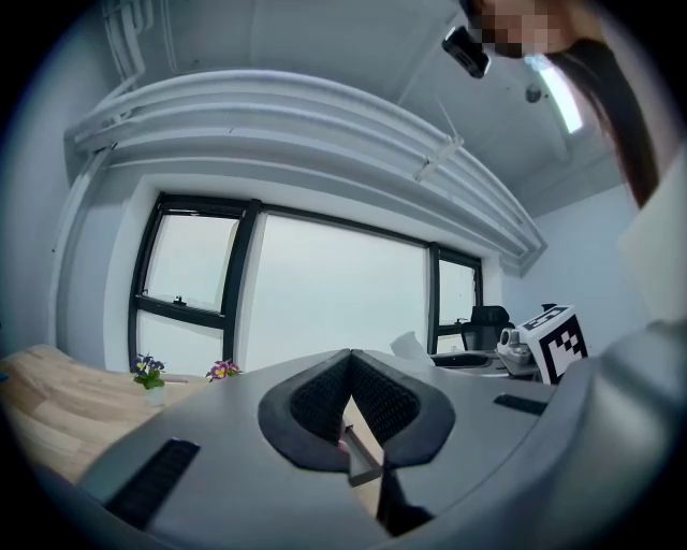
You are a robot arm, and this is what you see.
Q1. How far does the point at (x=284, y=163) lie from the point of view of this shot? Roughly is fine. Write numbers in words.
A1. Ninety centimetres.

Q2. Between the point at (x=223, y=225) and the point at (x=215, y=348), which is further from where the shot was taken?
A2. The point at (x=223, y=225).

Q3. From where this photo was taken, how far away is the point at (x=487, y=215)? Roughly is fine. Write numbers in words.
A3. One hundred seventeen centimetres.

